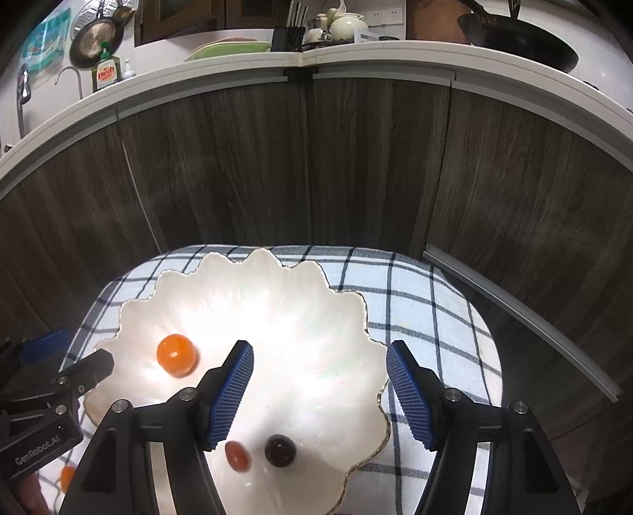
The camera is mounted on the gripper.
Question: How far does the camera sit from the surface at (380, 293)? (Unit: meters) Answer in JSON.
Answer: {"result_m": 0.313}

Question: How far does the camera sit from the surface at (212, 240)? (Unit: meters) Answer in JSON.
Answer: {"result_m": 0.603}

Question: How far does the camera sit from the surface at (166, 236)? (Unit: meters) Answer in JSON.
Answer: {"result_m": 0.511}

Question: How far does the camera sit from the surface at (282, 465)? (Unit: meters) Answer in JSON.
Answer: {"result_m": 0.147}

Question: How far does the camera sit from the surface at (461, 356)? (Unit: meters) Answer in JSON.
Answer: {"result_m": 0.229}

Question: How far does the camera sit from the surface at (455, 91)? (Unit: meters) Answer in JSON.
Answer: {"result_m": 0.287}

